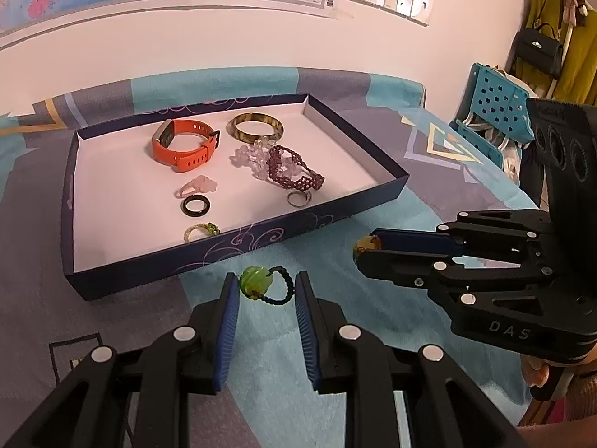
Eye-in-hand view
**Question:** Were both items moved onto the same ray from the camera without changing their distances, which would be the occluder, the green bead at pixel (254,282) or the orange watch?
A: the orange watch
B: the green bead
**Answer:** B

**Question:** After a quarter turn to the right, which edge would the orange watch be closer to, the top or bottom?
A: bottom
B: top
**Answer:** B

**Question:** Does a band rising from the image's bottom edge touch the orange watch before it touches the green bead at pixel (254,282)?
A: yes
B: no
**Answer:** B

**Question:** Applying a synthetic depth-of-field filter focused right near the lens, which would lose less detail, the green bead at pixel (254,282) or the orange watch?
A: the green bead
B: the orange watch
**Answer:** A

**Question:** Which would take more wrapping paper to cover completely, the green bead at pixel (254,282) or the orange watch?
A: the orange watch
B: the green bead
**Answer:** A

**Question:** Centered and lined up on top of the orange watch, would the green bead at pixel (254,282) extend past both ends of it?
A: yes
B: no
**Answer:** B

